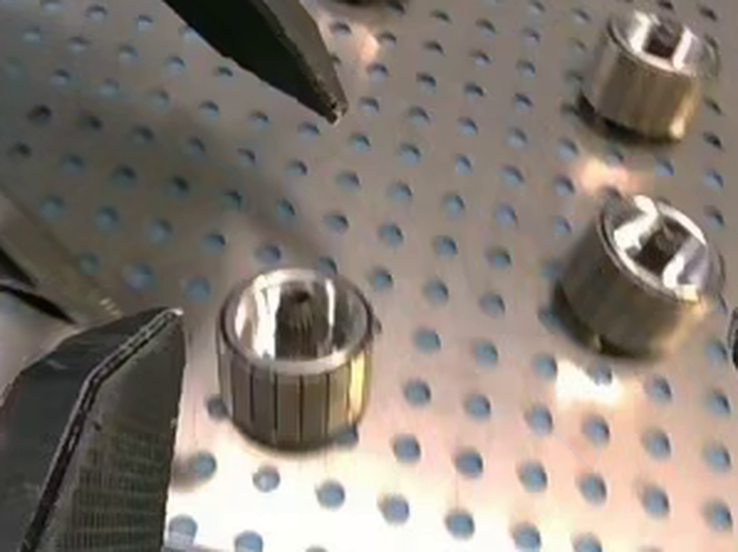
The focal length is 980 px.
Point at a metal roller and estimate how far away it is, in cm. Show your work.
Pixel: (298, 323)
Edge pixels: (295, 268), (295, 449)
Apparent size = 449 - 268 = 181 px
Real size: about 4.1 cm
Distance = focal length * real size / apparent size = 980 * 4.1 / 181 = 22.2 cm
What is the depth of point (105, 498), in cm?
7.8
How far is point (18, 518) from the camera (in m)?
0.067
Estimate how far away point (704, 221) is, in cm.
28.2
